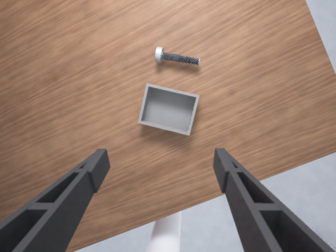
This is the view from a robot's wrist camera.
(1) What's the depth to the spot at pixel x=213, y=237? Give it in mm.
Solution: It's about 1287 mm away.
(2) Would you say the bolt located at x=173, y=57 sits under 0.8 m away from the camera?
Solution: Yep.
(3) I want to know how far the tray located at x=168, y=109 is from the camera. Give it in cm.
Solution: Approximately 37.0 cm.
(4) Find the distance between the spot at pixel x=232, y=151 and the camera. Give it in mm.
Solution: Approximately 364 mm.
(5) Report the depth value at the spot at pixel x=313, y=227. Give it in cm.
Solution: Roughly 120.5 cm.
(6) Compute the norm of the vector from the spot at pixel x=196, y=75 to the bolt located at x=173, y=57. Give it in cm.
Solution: It comes to 6.2 cm.
